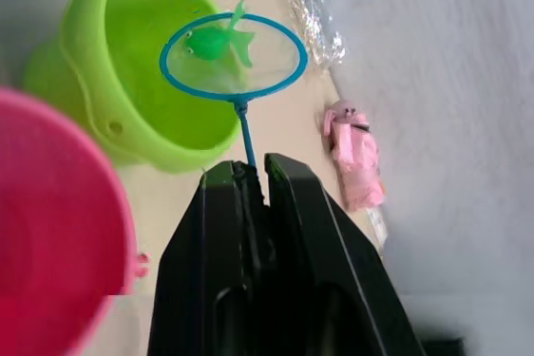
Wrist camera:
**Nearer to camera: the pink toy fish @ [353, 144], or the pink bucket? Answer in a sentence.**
The pink bucket is closer to the camera.

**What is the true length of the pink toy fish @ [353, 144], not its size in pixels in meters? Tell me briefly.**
0.173 meters, roughly.

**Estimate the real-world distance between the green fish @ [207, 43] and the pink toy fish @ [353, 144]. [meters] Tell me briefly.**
Straight line: 0.417 meters.

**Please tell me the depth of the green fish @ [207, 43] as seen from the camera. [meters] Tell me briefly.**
Maybe 0.180 meters.

